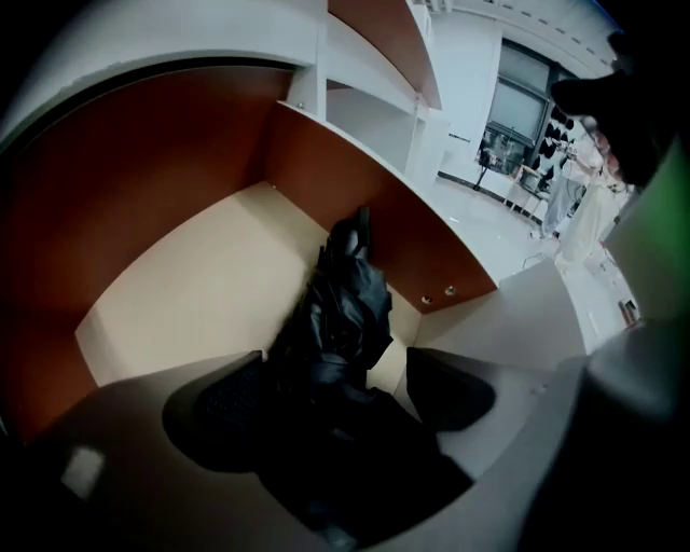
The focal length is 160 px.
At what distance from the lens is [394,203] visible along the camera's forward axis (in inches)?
4.91

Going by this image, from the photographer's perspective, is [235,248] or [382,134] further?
[382,134]

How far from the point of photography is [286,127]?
0.12 metres

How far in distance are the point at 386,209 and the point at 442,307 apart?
0.13m

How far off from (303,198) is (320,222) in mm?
33

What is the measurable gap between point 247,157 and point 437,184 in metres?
2.60

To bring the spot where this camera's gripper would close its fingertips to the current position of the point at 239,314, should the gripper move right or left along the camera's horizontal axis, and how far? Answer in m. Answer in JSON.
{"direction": "left", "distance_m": 0.091}

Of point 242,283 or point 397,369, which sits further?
point 397,369

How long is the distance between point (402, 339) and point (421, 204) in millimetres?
139

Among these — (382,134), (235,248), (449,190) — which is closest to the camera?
(235,248)

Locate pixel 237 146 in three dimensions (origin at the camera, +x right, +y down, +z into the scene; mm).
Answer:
(-102, -122, 115)

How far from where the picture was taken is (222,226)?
13.5 cm

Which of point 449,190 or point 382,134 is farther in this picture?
point 449,190

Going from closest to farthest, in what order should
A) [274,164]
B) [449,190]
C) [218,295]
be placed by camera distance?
[218,295]
[274,164]
[449,190]

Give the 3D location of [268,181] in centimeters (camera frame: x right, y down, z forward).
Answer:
(-9.4, -11.6, 17.7)

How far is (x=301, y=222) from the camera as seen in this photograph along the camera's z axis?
17.5 centimetres

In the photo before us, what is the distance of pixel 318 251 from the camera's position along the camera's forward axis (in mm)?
169

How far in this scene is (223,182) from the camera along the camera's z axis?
133mm

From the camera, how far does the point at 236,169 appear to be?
13.5 centimetres

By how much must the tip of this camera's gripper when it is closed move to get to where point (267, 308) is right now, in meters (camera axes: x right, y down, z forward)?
(-0.071, -0.024, 0.016)

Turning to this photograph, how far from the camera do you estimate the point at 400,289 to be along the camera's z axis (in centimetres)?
18.6

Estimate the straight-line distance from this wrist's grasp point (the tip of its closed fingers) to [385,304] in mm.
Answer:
38

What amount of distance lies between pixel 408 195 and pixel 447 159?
10.089ft

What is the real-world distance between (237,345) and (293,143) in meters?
0.18

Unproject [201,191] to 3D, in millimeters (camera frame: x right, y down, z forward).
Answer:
(-139, -80, 117)

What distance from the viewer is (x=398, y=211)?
12.8 cm

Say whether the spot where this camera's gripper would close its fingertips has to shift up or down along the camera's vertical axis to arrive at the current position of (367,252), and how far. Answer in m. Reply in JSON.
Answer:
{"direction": "up", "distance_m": 0.071}
